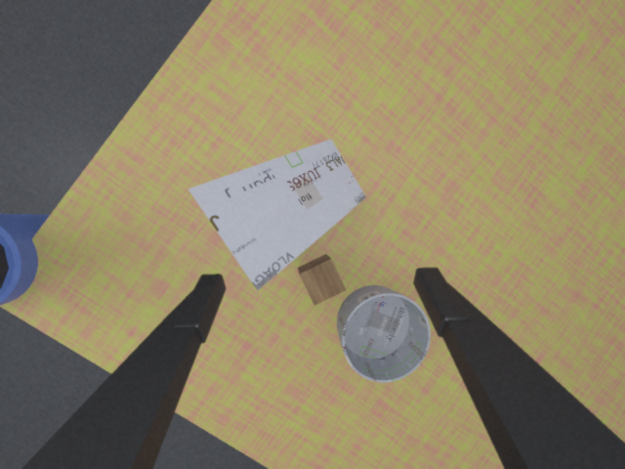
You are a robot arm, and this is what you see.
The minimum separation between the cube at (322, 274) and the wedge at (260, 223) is 0.9 inches.
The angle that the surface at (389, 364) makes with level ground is 86°.
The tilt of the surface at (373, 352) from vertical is 90°.
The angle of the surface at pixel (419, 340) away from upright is 3°.
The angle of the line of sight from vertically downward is 7°.
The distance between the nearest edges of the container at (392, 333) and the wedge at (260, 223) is 3.0 inches.
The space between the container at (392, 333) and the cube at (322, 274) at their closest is 0.6 inches.
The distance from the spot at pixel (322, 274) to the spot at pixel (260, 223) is 3.9 inches.
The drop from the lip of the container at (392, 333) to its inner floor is 1.4 inches.
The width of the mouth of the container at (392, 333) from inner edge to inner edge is 3.3 inches.
